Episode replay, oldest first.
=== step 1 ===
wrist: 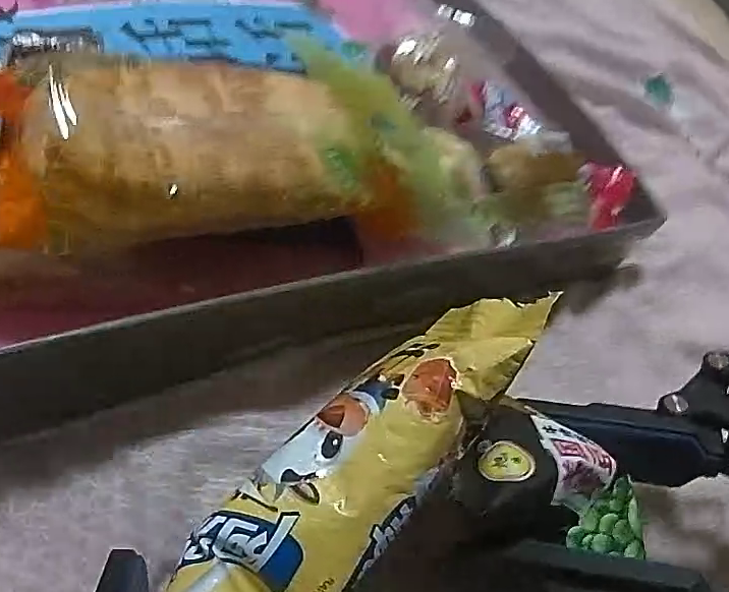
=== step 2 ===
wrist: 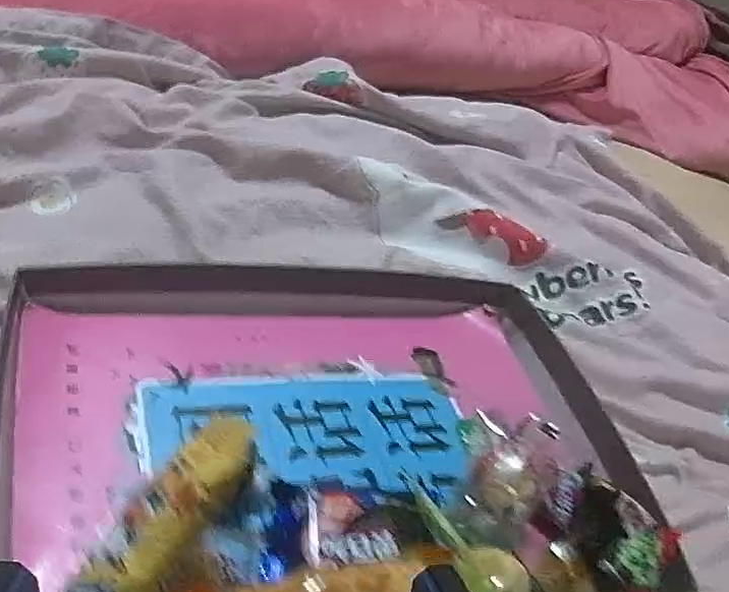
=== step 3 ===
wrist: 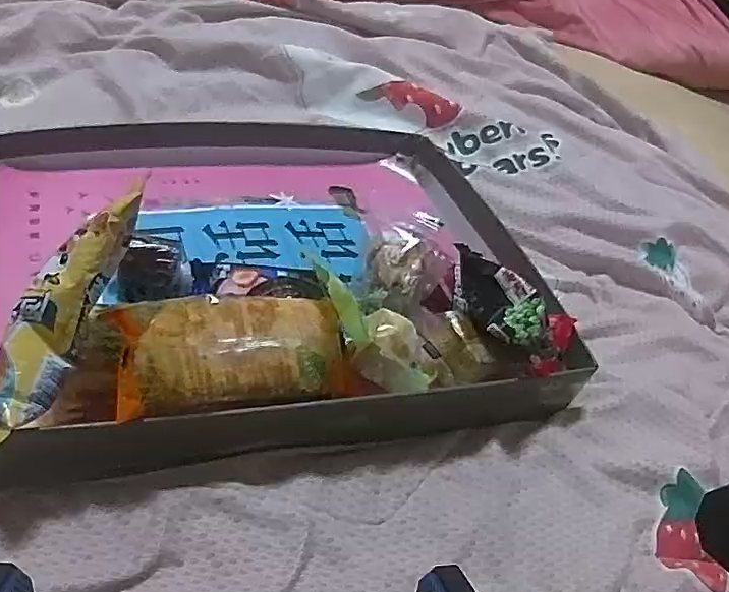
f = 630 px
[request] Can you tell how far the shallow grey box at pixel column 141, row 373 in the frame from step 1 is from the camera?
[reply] The distance from the camera to the shallow grey box at pixel column 141, row 373 in the frame from step 1 is 5.0 inches.
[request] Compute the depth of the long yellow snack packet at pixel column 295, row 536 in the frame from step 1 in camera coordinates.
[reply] Relative to the camera, the long yellow snack packet at pixel column 295, row 536 in the frame from step 1 sits at a depth of 3.6 inches.
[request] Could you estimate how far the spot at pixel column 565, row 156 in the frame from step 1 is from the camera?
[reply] The camera's distance to the spot at pixel column 565, row 156 in the frame from step 1 comes out to 8.5 inches.
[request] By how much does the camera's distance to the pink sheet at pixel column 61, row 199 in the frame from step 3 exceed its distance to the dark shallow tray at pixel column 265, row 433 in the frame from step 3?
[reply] The depth gap between the dark shallow tray at pixel column 265, row 433 in the frame from step 3 and the farther pink sheet at pixel column 61, row 199 in the frame from step 3 is 3.7 inches.
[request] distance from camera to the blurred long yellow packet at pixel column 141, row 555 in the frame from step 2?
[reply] Looking through the camera, the blurred long yellow packet at pixel column 141, row 555 in the frame from step 2 is about 5.8 inches away.
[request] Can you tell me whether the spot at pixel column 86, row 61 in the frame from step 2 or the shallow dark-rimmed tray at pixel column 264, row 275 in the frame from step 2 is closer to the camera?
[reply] Of the spot at pixel column 86, row 61 in the frame from step 2 and the shallow dark-rimmed tray at pixel column 264, row 275 in the frame from step 2, nearest the camera position is the shallow dark-rimmed tray at pixel column 264, row 275 in the frame from step 2.
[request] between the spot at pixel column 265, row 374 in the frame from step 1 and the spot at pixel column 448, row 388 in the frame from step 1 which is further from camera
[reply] Looking at the spot at pixel column 265, row 374 in the frame from step 1 and the spot at pixel column 448, row 388 in the frame from step 1, the one further back is the spot at pixel column 265, row 374 in the frame from step 1.
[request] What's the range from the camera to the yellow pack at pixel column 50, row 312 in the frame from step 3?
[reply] From where the picture was taken, the yellow pack at pixel column 50, row 312 in the frame from step 3 is about 7.9 inches away.
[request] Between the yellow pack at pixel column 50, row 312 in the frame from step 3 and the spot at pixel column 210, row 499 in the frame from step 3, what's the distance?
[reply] The distance separating the yellow pack at pixel column 50, row 312 in the frame from step 3 and the spot at pixel column 210, row 499 in the frame from step 3 is roughly 3.7 inches.
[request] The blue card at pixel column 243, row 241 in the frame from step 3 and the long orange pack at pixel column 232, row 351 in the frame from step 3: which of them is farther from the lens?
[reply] For the blue card at pixel column 243, row 241 in the frame from step 3 versus the long orange pack at pixel column 232, row 351 in the frame from step 3, the deeper object is the blue card.
